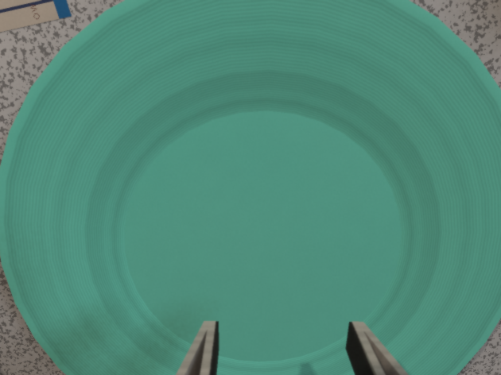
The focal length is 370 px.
**In the end effector's frame, what displacement reaches the plate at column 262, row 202? (Unit: inches) Leave out the unit. Count right and up and forward as positive.**
(-0.1, 0.6, 2.5)

**Left or right of the gripper: point column 28, row 25?**
left

**Which way is point column 88, row 291, left or right of the gripper jaws?**
left

**Looking at this frame, how far are the fingertips from point column 40, row 315? (Unit: inches) Leave out the unit.**
4.5

**How far should the fingers shift up or down, in the wrist frame, to be in line with point column 28, row 25? (Unit: inches) Leave out the unit. Positive means up.**
3.3

